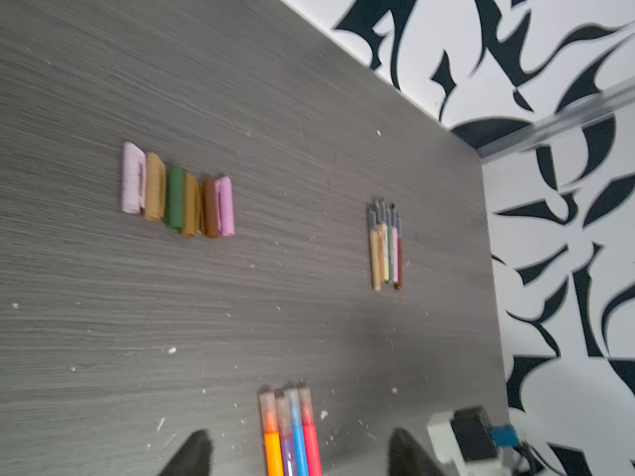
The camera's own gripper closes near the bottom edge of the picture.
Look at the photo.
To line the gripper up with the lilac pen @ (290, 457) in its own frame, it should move 0.2 in to the left and 8.6 in down.
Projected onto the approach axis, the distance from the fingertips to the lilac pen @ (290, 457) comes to 5.8 in.
